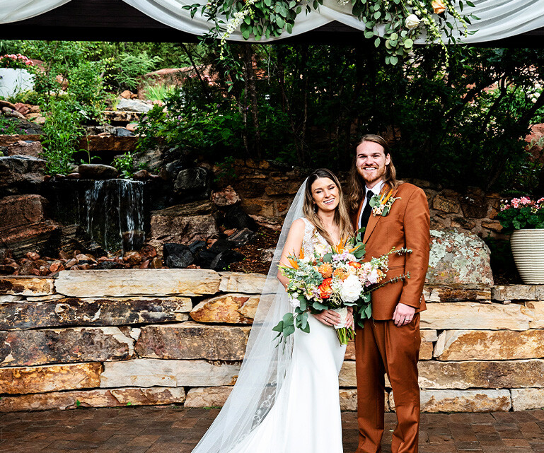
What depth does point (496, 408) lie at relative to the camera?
5.20 m

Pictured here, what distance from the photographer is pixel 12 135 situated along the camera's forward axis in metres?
9.43

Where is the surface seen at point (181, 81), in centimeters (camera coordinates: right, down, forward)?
(-154, -248, 1097)

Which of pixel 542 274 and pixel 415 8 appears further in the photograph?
pixel 542 274

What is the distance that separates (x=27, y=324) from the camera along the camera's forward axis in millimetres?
5375

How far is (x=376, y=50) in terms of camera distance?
636 centimetres

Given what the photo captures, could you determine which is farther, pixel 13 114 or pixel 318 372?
pixel 13 114

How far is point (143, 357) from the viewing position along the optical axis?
544 cm

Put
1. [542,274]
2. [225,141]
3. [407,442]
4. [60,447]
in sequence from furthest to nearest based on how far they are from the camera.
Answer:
[225,141] → [542,274] → [60,447] → [407,442]

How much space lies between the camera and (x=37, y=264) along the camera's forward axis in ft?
20.0

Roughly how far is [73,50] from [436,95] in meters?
7.93

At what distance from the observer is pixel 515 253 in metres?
5.56

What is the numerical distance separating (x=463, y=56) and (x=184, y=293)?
301cm

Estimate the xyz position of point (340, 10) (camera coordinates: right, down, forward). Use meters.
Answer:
(0.45, -1.41, 4.15)

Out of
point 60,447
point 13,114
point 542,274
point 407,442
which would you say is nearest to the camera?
point 407,442

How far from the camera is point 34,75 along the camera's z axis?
457 inches

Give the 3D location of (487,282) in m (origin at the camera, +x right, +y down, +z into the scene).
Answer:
(2.00, 0.52, 5.63)

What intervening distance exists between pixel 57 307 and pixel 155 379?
3.42 feet

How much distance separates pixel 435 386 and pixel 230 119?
3721 millimetres

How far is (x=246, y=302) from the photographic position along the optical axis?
212 inches

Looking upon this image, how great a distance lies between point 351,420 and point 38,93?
8.03 meters

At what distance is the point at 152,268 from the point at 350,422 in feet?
7.87

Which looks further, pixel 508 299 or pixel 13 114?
pixel 13 114
